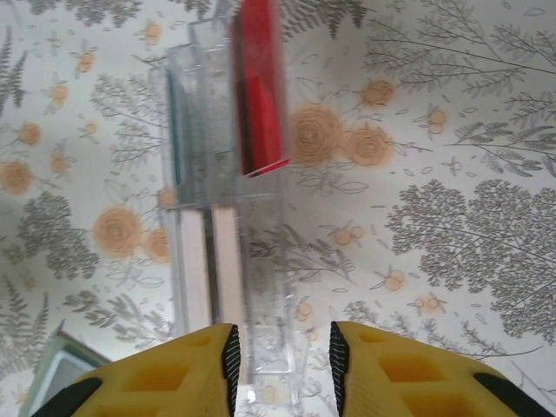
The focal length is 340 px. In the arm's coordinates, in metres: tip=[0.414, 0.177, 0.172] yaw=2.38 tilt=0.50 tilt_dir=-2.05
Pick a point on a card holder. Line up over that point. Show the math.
Card holder: at (266, 300)
Going straight down, the gripper lands at: (314, 264)
Offset right in the picture ~ -0.037 m
Offset up in the picture ~ -0.027 m
Picture right, in the arm's axes = (cos(yaw), sin(yaw)) = (cos(2.38), sin(2.38)) = (-0.724, 0.690)
Picture up, in the arm's axes = (-sin(yaw), cos(yaw)) = (-0.690, -0.724)
Move = offset right * picture right + offset up * picture up = -0.037 * (-0.724, 0.690) + (-0.027) * (-0.690, -0.724) = (0.045, -0.006) m
Target = tip + move = (0.414, 0.177) + (0.045, -0.006) = (0.459, 0.171) m
Length of the move = sqrt(0.045**2 + (-0.006)**2) = 0.045 m
Lined up before moving (within 0.02 m)? 0.045 >= 0.02, so no
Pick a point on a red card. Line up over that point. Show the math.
Red card: at (261, 95)
Going straight down, the gripper lands at: (314, 264)
Offset right in the picture ~ -0.018 m
Offset up in the picture ~ 0.092 m
Picture right, in the arm's axes = (cos(yaw), sin(yaw)) = (cos(2.38), sin(2.38)) = (-0.724, 0.690)
Picture up, in the arm's axes = (-sin(yaw), cos(yaw)) = (-0.690, -0.724)
Move = offset right * picture right + offset up * picture up = -0.018 * (-0.724, 0.690) + 0.092 * (-0.690, -0.724) = (-0.050, -0.079) m
Target = tip + move = (0.414, 0.177) + (-0.050, -0.079) = (0.364, 0.098) m
Length of the move = sqrt((-0.050)**2 + (-0.079)**2) = 0.093 m
Lined up before moving (within 0.02 m)? 0.093 >= 0.02, so no
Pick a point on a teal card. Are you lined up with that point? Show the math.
Teal card: at (176, 129)
Going straight down, the gripper lands at: (314, 264)
Offset right in the picture ~ -0.106 m
Offset up in the picture ~ 0.105 m
Picture right, in the arm's axes = (cos(yaw), sin(yaw)) = (cos(2.38), sin(2.38)) = (-0.724, 0.690)
Picture up, in the arm's axes = (-sin(yaw), cos(yaw)) = (-0.690, -0.724)
Move = offset right * picture right + offset up * picture up = -0.106 * (-0.724, 0.690) + 0.105 * (-0.690, -0.724) = (0.004, -0.149) m
Target = tip + move = (0.414, 0.177) + (0.004, -0.149) = (0.418, 0.028) m
Length of the move = sqrt(0.004**2 + (-0.149)**2) = 0.149 m
Lined up (within 0.02 m)? 0.149 >= 0.02, so no
